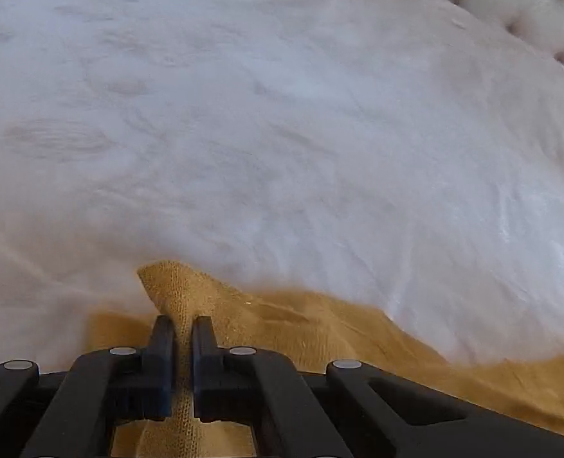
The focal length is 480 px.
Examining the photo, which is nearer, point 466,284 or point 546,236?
point 466,284

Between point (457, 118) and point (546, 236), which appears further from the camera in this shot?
point (457, 118)

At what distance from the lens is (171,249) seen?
0.672 feet

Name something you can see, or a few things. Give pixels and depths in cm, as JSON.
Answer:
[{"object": "white bedspread", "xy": [125, 110], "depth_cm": 28.4}, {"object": "mustard-yellow knit garment", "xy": [415, 356], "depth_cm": 20.1}]

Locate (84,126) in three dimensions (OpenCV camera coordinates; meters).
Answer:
(-0.112, -0.059, 0.255)

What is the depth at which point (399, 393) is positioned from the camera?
89mm

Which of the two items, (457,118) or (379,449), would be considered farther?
(457,118)

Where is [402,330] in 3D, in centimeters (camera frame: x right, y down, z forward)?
(6.1, 4.9, 23.0)

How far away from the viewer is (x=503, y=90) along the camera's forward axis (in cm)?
75.4

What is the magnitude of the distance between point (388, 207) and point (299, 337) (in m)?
0.16

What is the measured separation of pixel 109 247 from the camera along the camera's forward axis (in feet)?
0.63

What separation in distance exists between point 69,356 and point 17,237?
0.06 metres

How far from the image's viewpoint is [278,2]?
71.6cm

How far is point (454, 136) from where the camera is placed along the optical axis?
0.52m

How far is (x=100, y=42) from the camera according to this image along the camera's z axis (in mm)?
359

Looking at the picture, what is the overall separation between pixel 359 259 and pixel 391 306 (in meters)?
0.03

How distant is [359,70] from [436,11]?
1.482ft

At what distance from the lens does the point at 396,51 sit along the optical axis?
0.73 m
